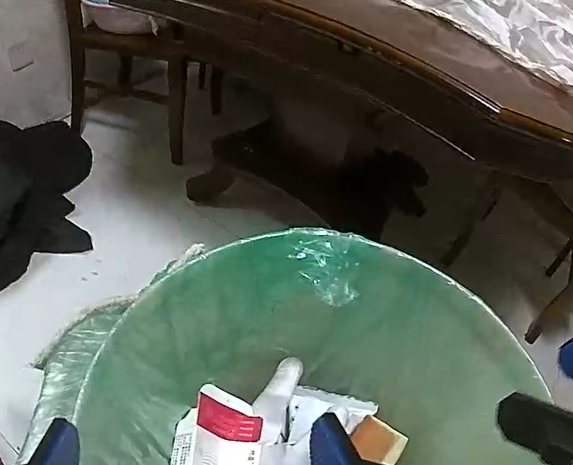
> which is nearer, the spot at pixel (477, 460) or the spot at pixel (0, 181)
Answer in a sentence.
Of the two, the spot at pixel (477, 460) and the spot at pixel (0, 181), the one nearest the camera is the spot at pixel (477, 460).
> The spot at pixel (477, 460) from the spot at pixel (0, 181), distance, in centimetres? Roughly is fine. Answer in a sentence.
The segment joining the spot at pixel (477, 460) and the spot at pixel (0, 181) has a length of 124 cm.
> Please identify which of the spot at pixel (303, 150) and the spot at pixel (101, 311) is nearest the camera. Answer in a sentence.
Between the spot at pixel (303, 150) and the spot at pixel (101, 311), the one more in the foreground is the spot at pixel (101, 311).
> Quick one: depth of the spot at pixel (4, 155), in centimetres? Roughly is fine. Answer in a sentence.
From where the picture was taken, the spot at pixel (4, 155) is about 112 cm away.
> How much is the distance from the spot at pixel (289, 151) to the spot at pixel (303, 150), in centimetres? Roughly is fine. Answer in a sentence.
Going straight from the spot at pixel (289, 151) to the spot at pixel (303, 150) covers 4 cm.
